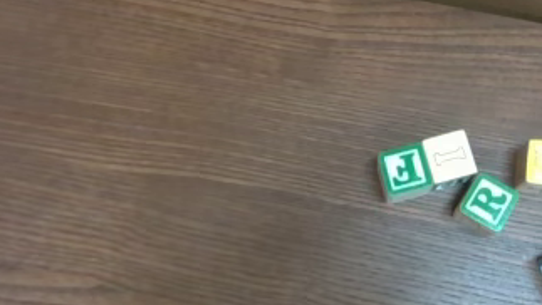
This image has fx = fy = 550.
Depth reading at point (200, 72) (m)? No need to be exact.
The camera is 0.42 meters from point (200, 72).

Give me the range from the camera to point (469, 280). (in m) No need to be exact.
Estimated at 0.35 meters.

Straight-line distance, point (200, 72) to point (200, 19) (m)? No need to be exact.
The distance is about 0.04 meters.

